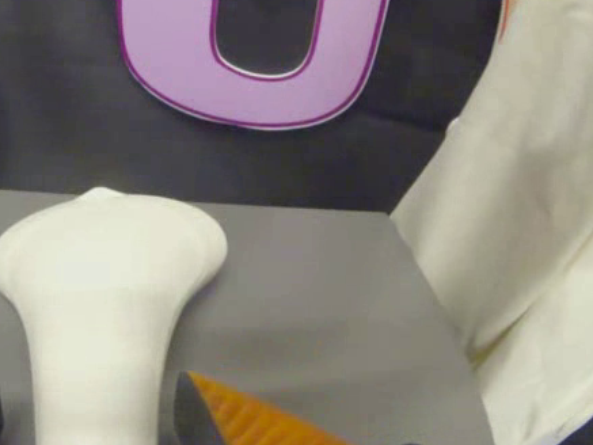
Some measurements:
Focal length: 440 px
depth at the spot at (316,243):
27 centimeters
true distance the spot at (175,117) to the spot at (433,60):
31 centimeters
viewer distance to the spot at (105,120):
45 centimeters
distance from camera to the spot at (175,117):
48 centimeters
